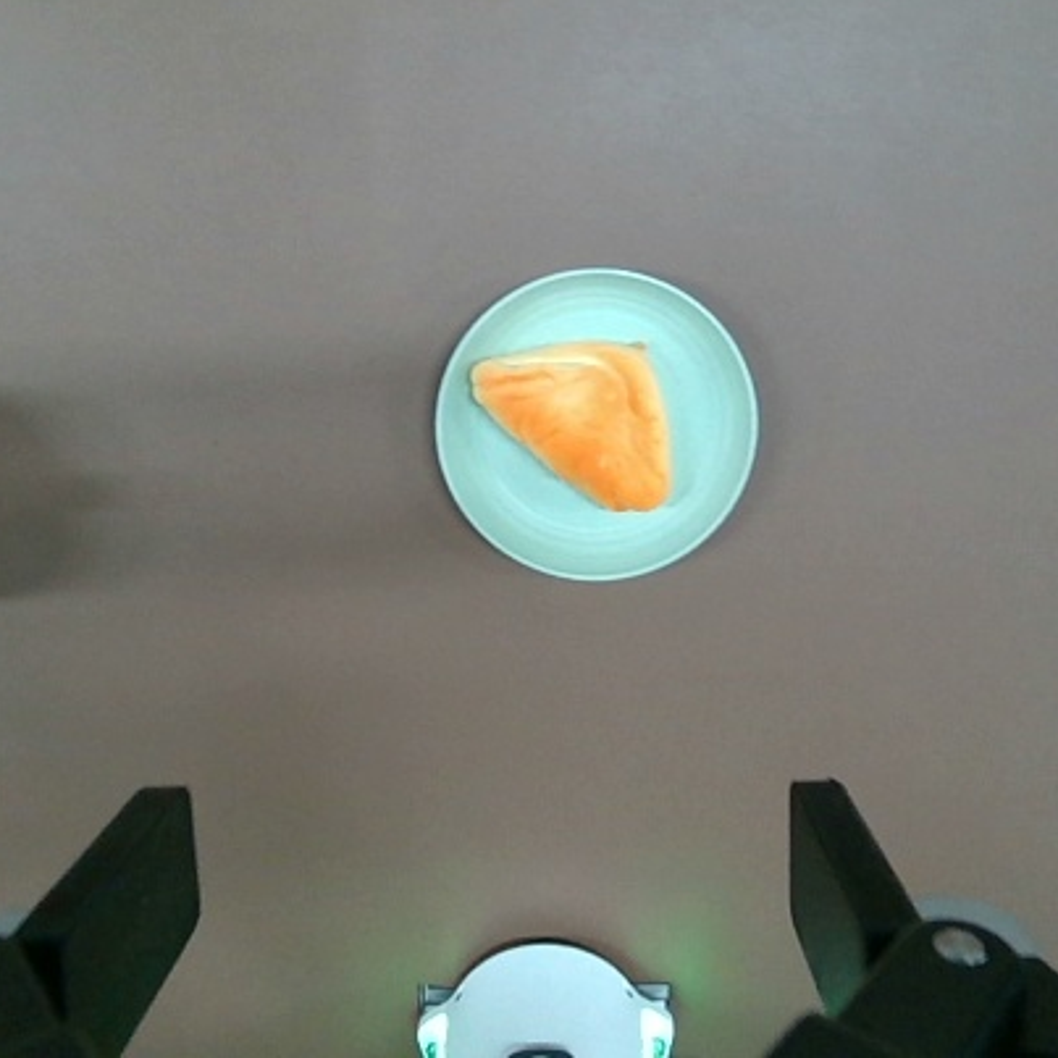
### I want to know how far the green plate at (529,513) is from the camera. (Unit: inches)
approximately 25.8 in

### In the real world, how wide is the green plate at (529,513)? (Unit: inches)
approximately 7.9 in

